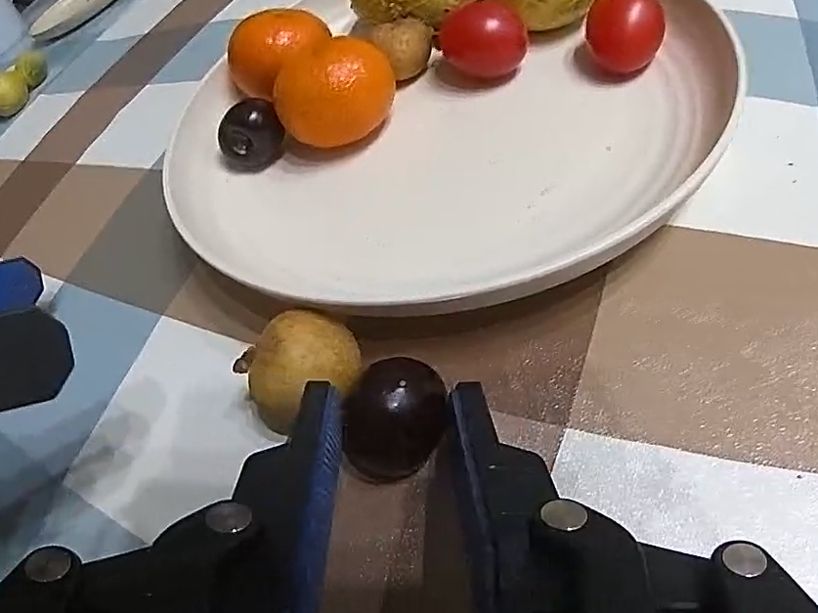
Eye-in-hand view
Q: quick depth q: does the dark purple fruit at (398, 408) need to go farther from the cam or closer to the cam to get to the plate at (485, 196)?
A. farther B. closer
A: A
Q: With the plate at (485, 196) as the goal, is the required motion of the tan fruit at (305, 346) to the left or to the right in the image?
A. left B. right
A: B
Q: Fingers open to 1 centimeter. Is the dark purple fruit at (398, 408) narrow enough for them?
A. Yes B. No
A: B
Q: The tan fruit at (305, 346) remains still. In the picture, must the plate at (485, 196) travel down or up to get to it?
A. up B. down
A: B
